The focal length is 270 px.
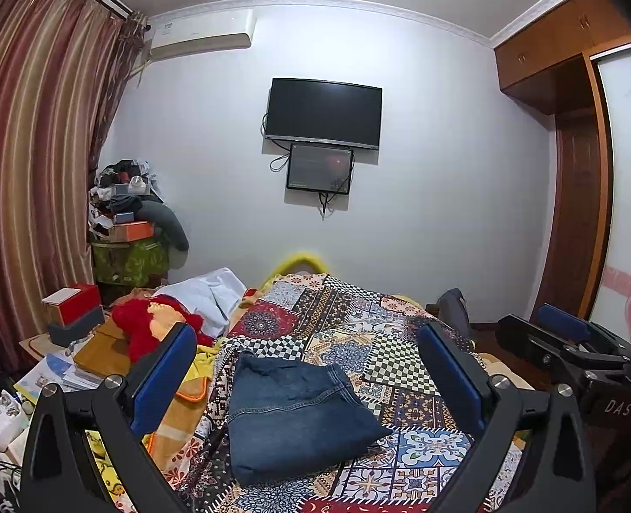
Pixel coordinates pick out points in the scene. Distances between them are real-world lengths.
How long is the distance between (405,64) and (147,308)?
2.083m

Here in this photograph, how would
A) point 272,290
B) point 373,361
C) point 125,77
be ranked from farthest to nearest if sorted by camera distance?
point 125,77, point 272,290, point 373,361

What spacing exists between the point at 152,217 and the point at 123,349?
110.4cm

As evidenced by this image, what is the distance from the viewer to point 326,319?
87.3 centimetres

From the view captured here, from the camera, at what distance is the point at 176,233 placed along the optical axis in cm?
165.6

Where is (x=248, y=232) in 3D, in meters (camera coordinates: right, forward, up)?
(-0.459, 1.784, 0.163)

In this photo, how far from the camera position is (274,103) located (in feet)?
4.964

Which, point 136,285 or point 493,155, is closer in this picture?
point 136,285

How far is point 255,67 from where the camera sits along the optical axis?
1.496 meters

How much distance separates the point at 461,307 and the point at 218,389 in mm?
1760

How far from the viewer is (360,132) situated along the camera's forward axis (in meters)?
1.559

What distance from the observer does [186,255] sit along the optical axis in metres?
1.819

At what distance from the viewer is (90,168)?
4.589 feet

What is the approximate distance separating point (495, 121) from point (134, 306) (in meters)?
2.483

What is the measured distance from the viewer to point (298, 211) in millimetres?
1751

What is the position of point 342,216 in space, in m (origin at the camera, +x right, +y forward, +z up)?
(0.178, 1.755, 0.265)

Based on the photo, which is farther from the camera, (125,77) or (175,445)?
(125,77)

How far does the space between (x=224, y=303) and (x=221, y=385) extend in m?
0.602

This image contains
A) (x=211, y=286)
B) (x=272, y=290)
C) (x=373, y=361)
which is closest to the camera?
(x=373, y=361)

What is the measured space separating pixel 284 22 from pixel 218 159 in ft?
3.868

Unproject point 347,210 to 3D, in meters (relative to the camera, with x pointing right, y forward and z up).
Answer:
(0.215, 1.746, 0.305)

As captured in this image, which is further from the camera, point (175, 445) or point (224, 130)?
point (224, 130)

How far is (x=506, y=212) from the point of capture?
172.1 cm
